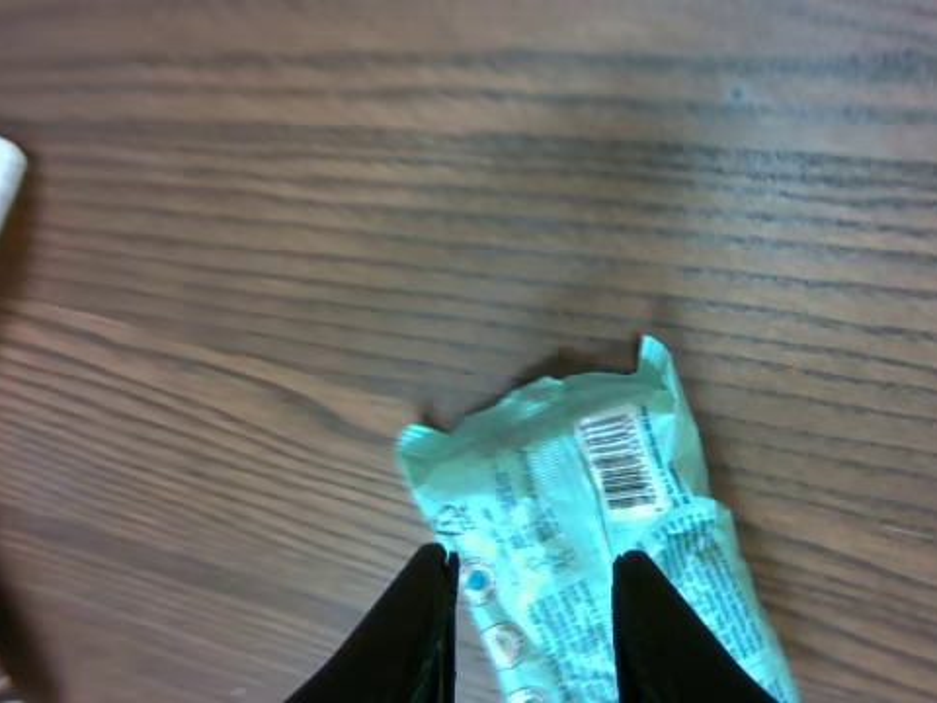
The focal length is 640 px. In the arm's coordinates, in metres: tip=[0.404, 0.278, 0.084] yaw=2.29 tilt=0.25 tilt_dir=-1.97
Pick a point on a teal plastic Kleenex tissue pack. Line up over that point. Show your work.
Teal plastic Kleenex tissue pack: at (561, 485)
Going straight down, the gripper lands at: (583, 431)
Offset right in the picture ≈ -0.005 m
Offset up in the picture ≈ -0.014 m
Picture right, in the arm's axes = (cos(yaw), sin(yaw)) = (cos(2.29), sin(2.29)) = (-0.659, 0.752)
Picture up, in the arm's axes = (-sin(yaw), cos(yaw)) = (-0.752, -0.659)
Move = offset right * picture right + offset up * picture up = -0.005 * (-0.659, 0.752) + (-0.014) * (-0.752, -0.659) = (0.014, 0.005) m
Goal = tip + move = (0.404, 0.278) + (0.014, 0.005) = (0.418, 0.283) m
Length of the move = sqrt(0.014^2 + 0.005^2) = 0.015 m
Already lined up (within 0.02 m)? 0.015 < 0.02, so yes
